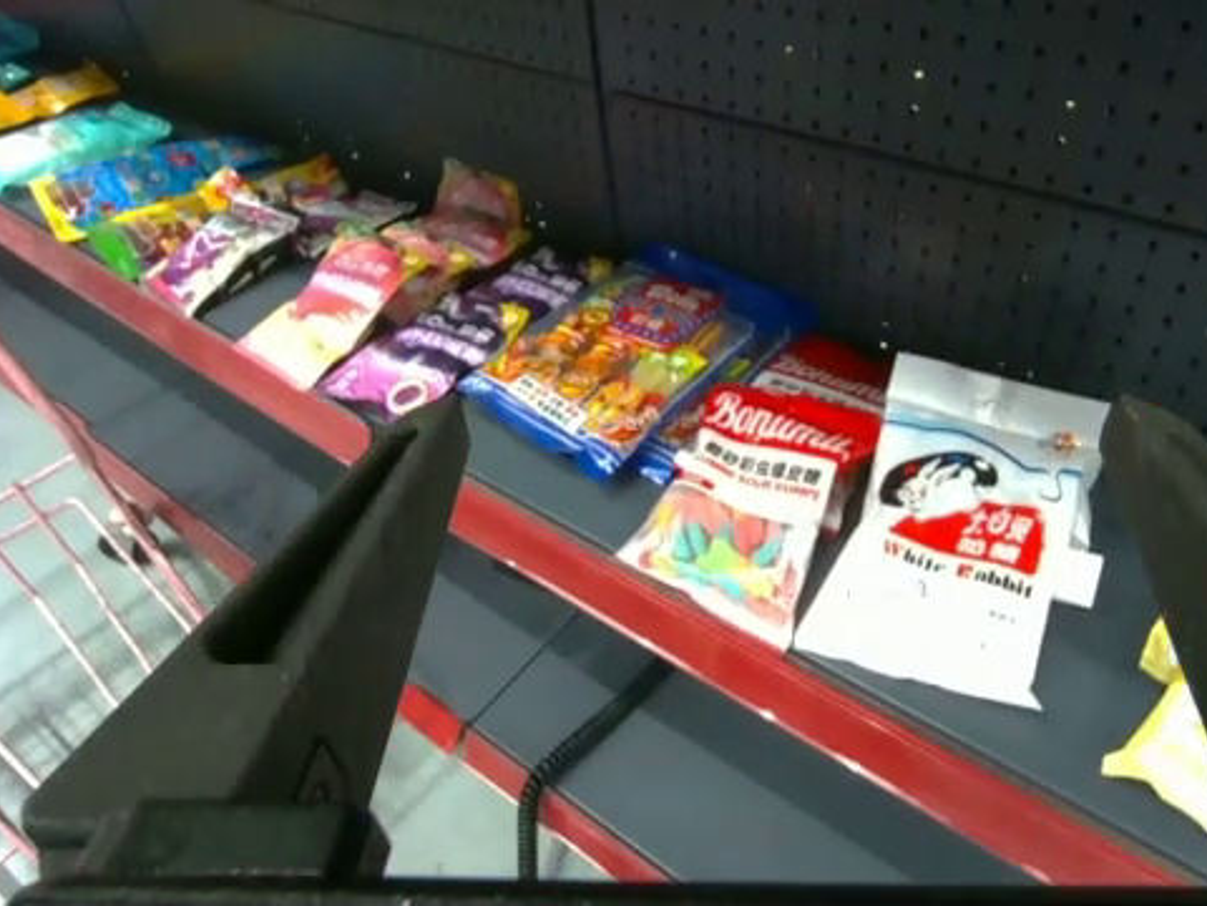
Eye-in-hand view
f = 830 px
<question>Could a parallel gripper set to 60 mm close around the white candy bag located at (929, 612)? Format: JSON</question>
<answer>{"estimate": false}</answer>
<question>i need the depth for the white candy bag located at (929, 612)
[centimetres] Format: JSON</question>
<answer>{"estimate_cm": 48.9}</answer>
